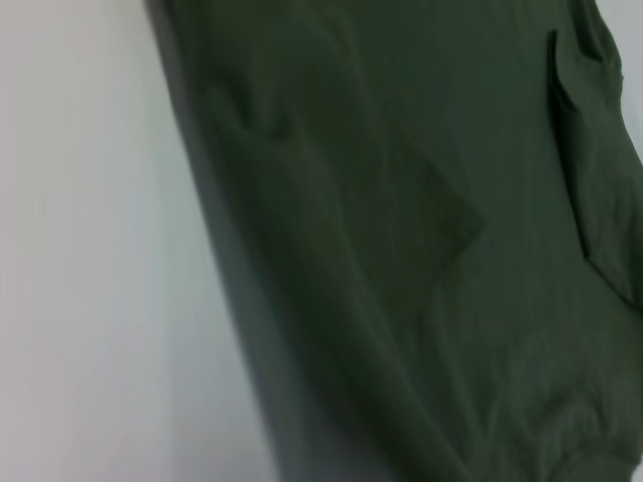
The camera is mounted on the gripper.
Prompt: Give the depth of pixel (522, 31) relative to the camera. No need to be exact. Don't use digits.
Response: eighteen inches

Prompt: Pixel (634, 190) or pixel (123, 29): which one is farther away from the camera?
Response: pixel (634, 190)

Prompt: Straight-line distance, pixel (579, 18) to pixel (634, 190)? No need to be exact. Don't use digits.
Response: six inches

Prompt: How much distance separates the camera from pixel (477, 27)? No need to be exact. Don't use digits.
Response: sixteen inches

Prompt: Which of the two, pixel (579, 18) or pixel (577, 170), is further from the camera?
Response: pixel (579, 18)

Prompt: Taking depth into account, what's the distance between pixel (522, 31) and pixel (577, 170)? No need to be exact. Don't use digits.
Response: four inches

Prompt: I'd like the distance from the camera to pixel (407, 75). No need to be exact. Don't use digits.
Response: thirteen inches

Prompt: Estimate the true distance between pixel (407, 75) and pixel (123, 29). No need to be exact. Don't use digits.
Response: seven inches

